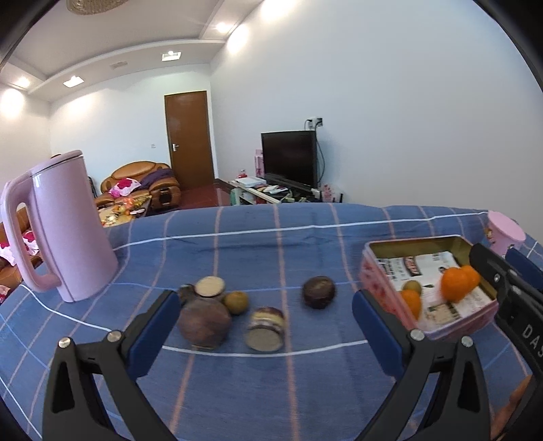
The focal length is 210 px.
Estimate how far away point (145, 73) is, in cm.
270.4
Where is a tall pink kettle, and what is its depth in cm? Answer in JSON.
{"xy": [89, 250], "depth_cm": 22.9}
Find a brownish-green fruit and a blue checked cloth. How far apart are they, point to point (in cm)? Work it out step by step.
Brownish-green fruit: pixel (236, 300), depth: about 20.7 cm
Blue checked cloth: pixel (317, 389), depth: about 12.7 cm
Offset across the image: about 9.0 cm
Depth offset = 20.7 - 12.7 = 8.0 cm
Distance = sqrt(offset across the image^2 + depth offset^2) = sqrt(9.0^2 + 8.0^2) = 12.0 cm
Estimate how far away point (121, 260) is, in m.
0.310
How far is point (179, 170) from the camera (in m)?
3.797
